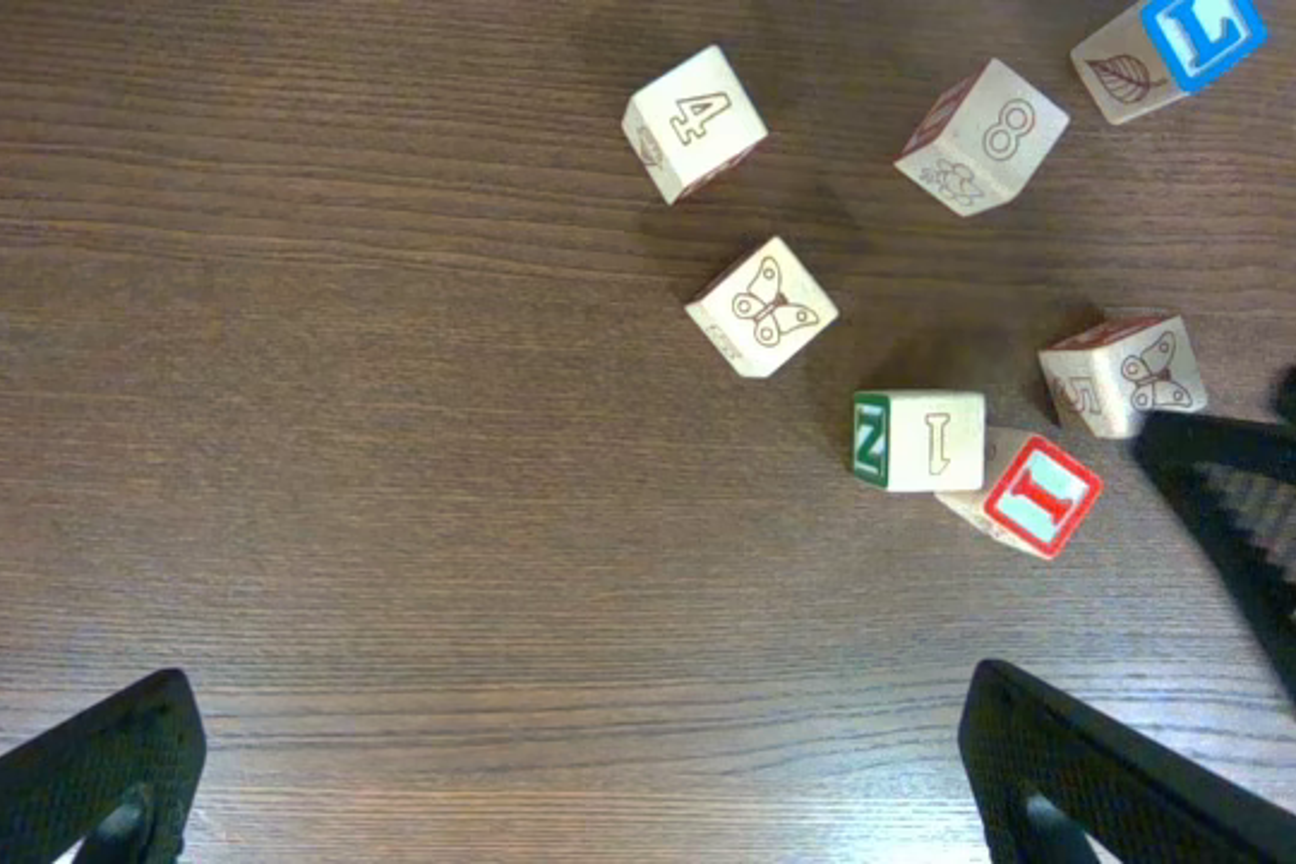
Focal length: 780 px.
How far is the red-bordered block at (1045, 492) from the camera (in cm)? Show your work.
True size ≈ 3.0 cm
Endpoints: (1015, 536), (1072, 456)
Size in the image = √((1072 − 1015)² + (536 − 456)²) = 98 px
Distance = focal length × true size / size in the image = 780 × 3.0 / 98 = 23.9 cm
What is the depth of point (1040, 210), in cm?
26.5
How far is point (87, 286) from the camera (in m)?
0.248
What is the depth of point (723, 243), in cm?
25.9
